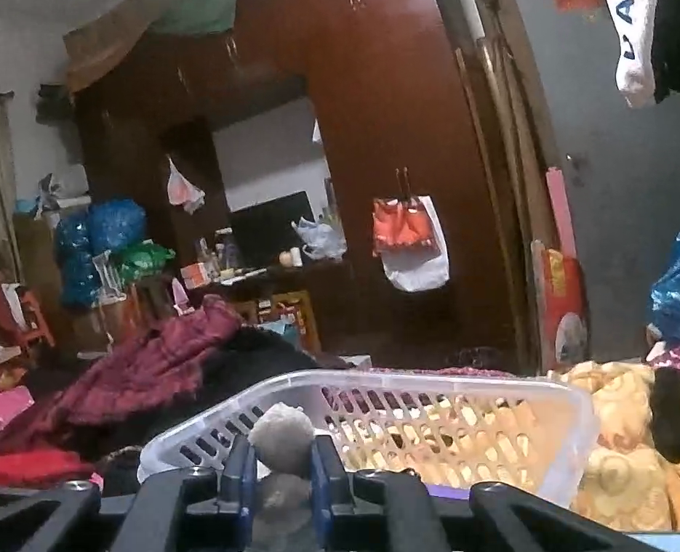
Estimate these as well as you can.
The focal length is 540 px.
1. Distance of the dark wardrobe at (361, 140) from the lens? (in meters)
2.62 m
2. If you measured straight from the dark wardrobe at (361, 140) to the spot at pixel (140, 209) with a ruler, what would you get? (in meters)
1.52 m
3. How far from the camera would you say the spot at pixel (605, 272) is? (in meters)
2.45 m
4. Camera distance of the spot at pixel (243, 112)? (in meters)
3.24 m
5. Does the gap between the lens and the spot at pixel (140, 209) exceed 1.9 m? Answer yes or no.
Yes
6. camera to the spot at pixel (479, 355) distance pls
(in meters)
2.54 m
